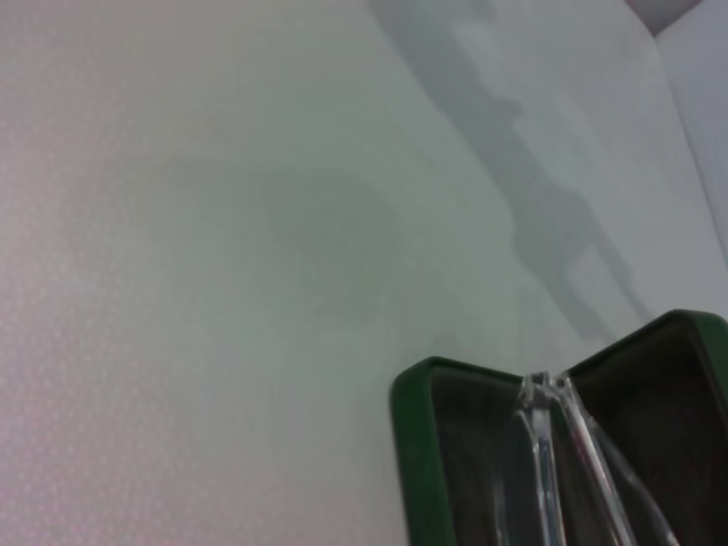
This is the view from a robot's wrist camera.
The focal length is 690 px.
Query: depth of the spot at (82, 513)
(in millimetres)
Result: 139 millimetres
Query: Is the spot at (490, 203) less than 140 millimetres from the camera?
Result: No
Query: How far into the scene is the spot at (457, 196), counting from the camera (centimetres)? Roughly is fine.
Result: 29 centimetres
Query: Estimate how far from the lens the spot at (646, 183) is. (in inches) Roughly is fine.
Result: 19 inches
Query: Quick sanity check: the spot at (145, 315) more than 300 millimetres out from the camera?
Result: No
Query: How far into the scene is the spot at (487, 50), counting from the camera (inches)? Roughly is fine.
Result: 15 inches
